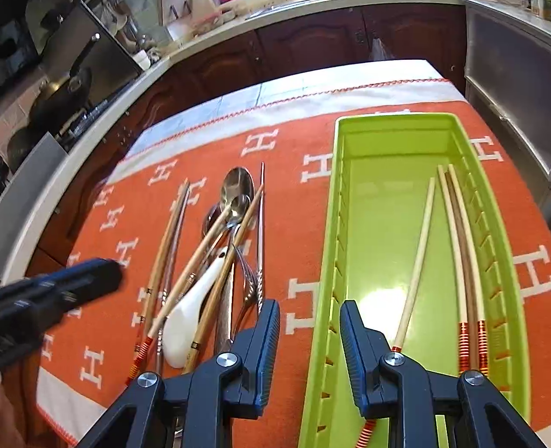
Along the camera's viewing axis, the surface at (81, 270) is 12cm out.
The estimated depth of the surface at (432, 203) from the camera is 20cm.
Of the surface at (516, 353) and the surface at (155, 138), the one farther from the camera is the surface at (155, 138).
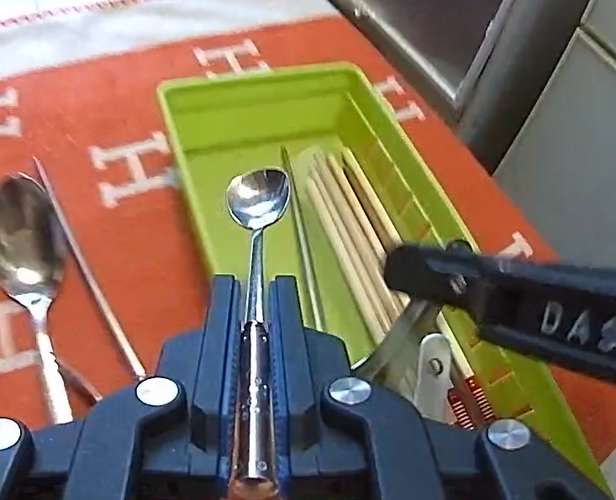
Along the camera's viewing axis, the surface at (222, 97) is 27cm out.
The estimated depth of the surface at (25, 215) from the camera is 23cm.
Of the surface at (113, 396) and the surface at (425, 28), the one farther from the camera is the surface at (425, 28).
